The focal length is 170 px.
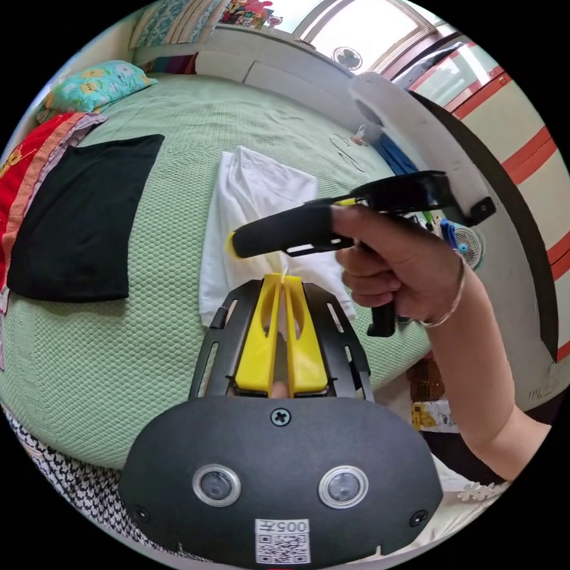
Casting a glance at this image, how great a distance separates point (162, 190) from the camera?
0.180m

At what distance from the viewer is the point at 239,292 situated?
10.2 centimetres

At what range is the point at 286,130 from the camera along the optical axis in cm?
42.5

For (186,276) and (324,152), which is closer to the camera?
(186,276)

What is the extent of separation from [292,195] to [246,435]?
11.62 inches

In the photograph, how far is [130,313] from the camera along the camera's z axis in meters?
0.131

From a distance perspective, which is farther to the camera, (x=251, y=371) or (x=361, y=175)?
(x=361, y=175)

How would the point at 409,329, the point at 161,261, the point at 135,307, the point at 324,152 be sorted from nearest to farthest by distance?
1. the point at 135,307
2. the point at 161,261
3. the point at 409,329
4. the point at 324,152

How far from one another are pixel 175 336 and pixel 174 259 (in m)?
0.083

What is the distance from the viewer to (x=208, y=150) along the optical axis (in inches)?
9.45

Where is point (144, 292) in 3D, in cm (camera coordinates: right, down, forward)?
(-14.5, 0.8, 14.3)

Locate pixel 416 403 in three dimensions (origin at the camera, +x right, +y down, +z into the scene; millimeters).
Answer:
(987, 881, 875)

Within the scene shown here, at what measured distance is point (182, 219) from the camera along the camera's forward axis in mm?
183

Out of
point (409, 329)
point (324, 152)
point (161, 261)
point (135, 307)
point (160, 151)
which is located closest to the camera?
point (135, 307)

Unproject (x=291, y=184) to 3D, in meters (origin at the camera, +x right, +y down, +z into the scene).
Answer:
(0.011, -0.177, 0.273)

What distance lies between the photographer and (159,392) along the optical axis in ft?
0.408

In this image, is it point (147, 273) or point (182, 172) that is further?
point (182, 172)

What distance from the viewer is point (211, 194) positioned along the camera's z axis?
212 mm

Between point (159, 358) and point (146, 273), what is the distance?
8.9 centimetres

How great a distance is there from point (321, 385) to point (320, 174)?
448 millimetres

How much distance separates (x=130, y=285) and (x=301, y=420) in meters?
0.194

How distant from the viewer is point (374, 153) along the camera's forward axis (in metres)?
0.944

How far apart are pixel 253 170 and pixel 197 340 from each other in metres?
0.252
